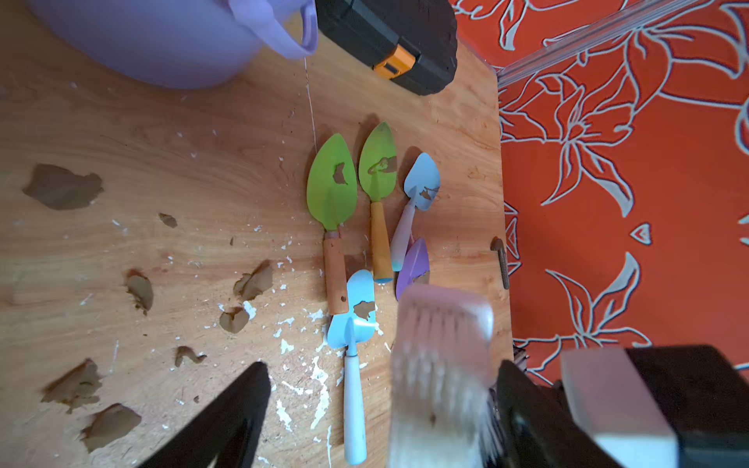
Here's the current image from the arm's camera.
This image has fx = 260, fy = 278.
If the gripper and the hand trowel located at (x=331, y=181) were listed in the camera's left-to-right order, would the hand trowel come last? no
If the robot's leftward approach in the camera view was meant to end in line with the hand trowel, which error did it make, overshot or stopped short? stopped short
